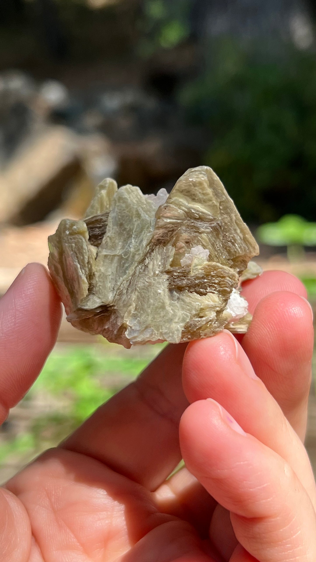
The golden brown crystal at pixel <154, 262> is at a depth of 0.178 meters.
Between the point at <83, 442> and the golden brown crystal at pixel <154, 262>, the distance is 0.056 meters.
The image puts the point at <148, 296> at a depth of 0.174 meters.
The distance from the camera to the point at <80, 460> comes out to 0.189 meters.
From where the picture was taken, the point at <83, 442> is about 0.196 meters away.
